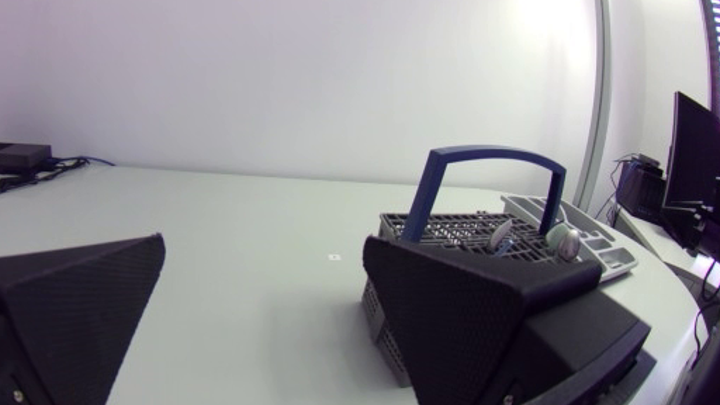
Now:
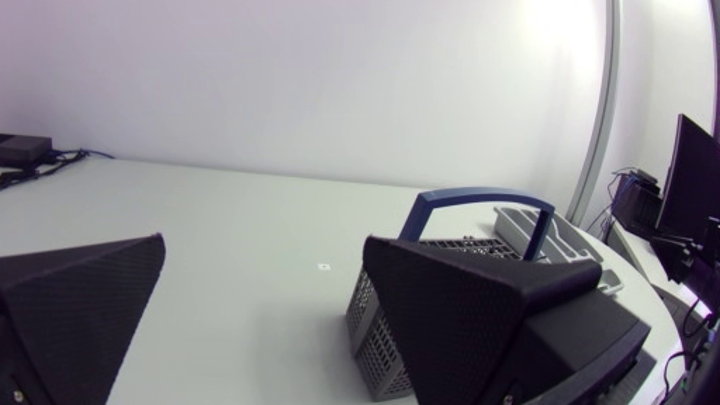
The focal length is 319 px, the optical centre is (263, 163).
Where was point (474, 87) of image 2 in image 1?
[470, 82]
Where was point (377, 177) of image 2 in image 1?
[380, 177]
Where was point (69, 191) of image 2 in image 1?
[68, 195]
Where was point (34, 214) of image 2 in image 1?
[32, 215]
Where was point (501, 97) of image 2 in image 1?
[497, 91]
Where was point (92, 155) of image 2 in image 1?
[92, 162]
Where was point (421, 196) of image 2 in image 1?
[433, 152]
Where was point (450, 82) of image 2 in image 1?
[446, 77]
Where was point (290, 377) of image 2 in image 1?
[306, 366]
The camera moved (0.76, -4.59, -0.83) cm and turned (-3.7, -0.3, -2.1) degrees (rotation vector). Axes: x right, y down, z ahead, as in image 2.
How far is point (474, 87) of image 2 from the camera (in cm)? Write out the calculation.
In image 1: (470, 82)
Lens distortion: too large to triangulate
Depth by eye ≈ 77.5 cm
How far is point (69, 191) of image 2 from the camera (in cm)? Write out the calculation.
In image 1: (68, 195)
Lens distortion: too large to triangulate
Depth by eye ≈ 58.7 cm
